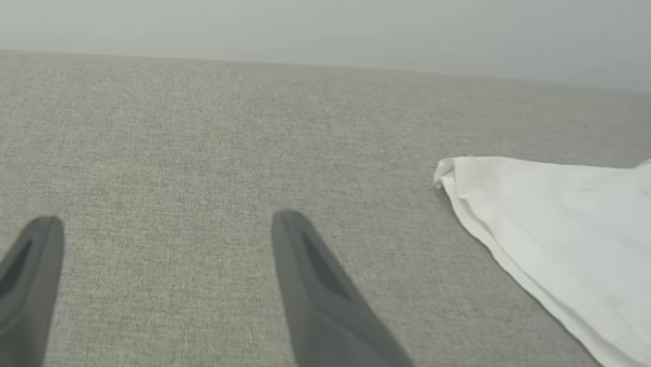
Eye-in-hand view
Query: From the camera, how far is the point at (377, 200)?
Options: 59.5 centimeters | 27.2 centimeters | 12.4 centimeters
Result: 27.2 centimeters
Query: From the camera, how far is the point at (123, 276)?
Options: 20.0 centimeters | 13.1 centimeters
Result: 20.0 centimeters
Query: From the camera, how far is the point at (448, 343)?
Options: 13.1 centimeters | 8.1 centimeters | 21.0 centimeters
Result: 21.0 centimeters
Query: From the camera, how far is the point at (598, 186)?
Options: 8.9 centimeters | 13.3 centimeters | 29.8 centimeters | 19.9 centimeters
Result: 29.8 centimeters
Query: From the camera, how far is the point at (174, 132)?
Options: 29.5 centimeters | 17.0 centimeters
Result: 29.5 centimeters
